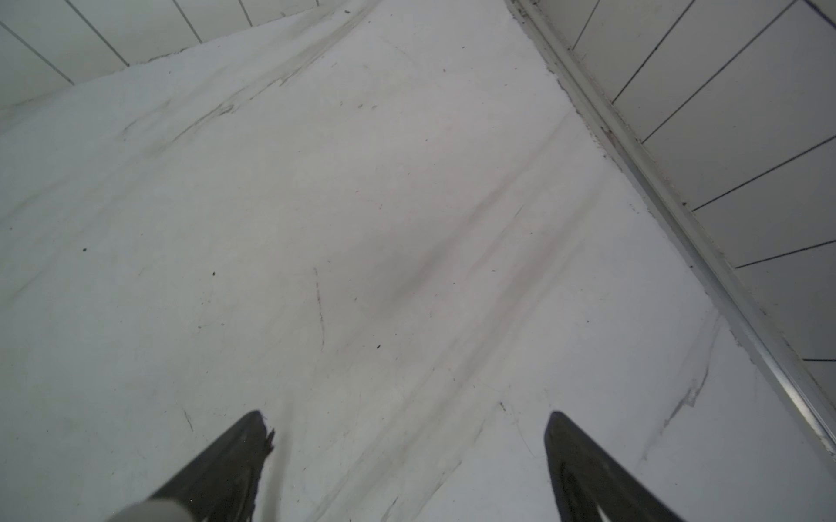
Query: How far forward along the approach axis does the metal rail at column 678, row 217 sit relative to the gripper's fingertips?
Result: Close to 195 mm.
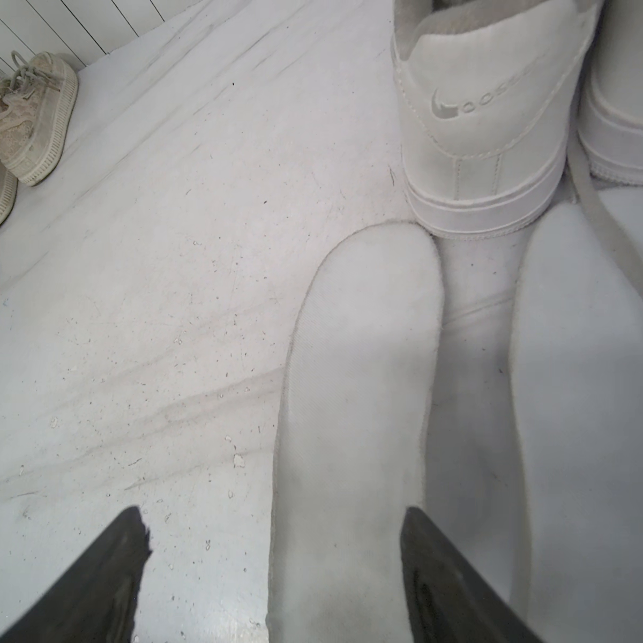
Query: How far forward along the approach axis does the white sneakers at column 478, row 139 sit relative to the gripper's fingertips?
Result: Close to 93 mm.
